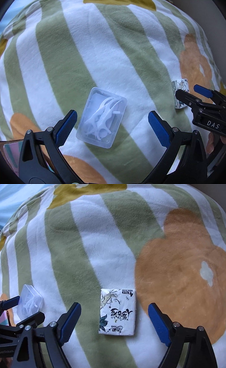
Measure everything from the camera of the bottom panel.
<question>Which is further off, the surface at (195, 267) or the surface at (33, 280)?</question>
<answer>surface at (33, 280)</answer>
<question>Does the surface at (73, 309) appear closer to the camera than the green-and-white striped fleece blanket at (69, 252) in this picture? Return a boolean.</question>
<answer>True</answer>
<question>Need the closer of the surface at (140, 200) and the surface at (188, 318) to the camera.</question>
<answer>surface at (188, 318)</answer>
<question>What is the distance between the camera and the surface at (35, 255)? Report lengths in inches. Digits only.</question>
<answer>6.4</answer>
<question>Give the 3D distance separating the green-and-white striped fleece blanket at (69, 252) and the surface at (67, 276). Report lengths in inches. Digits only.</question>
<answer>1.7</answer>
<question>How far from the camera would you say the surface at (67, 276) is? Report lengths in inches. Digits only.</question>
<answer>5.9</answer>
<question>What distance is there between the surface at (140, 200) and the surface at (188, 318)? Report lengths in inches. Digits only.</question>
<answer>8.7</answer>
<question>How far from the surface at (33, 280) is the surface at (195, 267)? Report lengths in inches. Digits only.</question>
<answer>12.6</answer>
